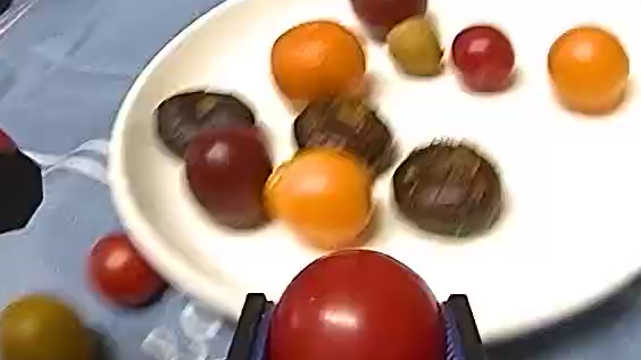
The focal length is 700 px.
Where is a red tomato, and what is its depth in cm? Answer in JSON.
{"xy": [357, 326], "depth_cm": 10.3}
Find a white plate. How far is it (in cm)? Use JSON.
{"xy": [604, 192], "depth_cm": 26.7}
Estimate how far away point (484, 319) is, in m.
0.200
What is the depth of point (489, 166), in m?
0.258
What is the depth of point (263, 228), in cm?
27.7
